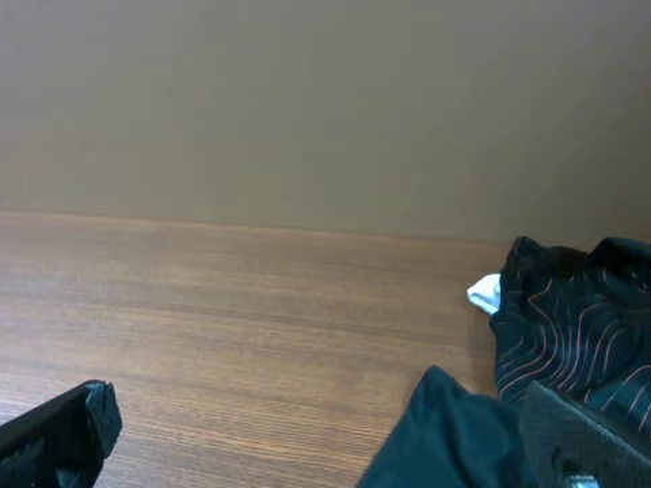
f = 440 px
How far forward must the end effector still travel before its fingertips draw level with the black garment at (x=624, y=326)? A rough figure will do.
Roughly 22 cm.
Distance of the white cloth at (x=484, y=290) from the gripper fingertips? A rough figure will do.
Roughly 41 cm.
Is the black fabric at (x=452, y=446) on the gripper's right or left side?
Right.
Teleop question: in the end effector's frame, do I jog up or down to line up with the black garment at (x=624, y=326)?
Down.
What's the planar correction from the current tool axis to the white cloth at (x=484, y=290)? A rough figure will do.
Right: 17 cm, then down: 17 cm.
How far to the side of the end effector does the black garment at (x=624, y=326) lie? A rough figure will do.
Right: 24 cm.
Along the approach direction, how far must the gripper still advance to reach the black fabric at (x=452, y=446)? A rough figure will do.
Roughly 15 cm.
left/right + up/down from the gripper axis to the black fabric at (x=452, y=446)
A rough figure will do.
Right: 9 cm, then down: 18 cm.
